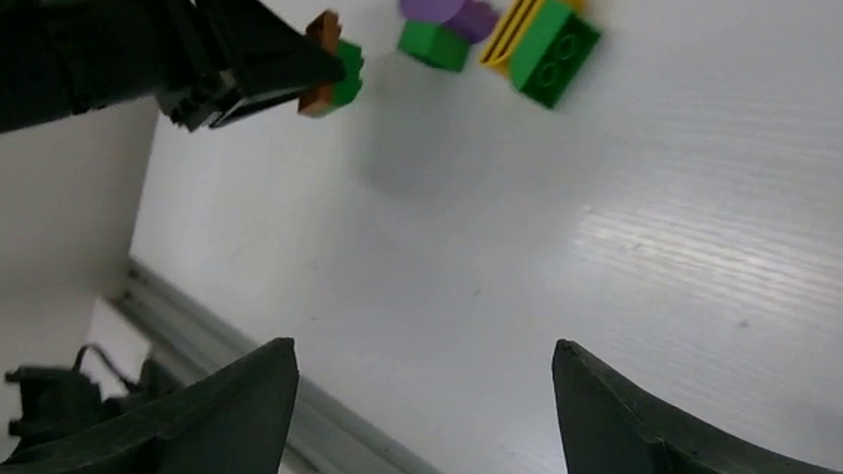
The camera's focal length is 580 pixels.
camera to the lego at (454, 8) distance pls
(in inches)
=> 13.2
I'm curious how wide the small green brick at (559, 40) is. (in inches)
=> 1.8
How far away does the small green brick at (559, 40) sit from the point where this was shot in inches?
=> 11.5
